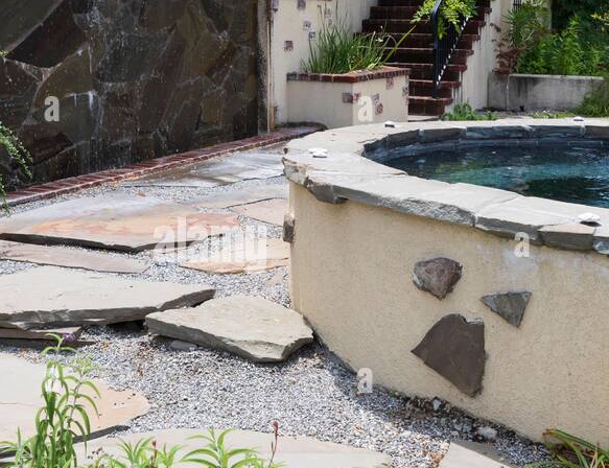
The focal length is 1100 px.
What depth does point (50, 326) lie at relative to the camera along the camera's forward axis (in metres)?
4.17

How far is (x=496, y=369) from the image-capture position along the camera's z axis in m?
3.60

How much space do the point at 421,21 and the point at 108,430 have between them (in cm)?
1022

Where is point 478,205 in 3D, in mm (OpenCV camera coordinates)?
(555, -89, 3604)

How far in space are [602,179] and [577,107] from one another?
6407 mm

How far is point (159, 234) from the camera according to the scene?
567 centimetres

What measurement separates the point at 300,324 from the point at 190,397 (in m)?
0.71

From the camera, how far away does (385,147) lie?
5.74m

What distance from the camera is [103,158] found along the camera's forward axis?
779cm

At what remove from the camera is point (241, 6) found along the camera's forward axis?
9.59 metres

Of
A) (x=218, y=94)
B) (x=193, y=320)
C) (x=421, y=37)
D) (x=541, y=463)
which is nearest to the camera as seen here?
(x=541, y=463)

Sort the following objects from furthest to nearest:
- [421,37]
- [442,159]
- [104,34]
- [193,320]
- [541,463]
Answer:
[421,37] > [104,34] > [442,159] > [193,320] > [541,463]

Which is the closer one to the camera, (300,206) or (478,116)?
(300,206)

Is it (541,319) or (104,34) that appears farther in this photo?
(104,34)

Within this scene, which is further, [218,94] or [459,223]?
[218,94]

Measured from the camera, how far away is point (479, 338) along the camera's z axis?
362cm

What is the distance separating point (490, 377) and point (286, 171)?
1352 millimetres

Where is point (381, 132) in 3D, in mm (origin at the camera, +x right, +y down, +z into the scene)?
(390, -518, 5744)

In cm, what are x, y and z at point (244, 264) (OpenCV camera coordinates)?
(-28, 15, 522)

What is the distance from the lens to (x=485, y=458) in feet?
11.2

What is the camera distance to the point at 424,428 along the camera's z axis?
367 cm

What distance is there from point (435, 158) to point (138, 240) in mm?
1763

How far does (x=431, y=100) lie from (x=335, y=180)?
301 inches
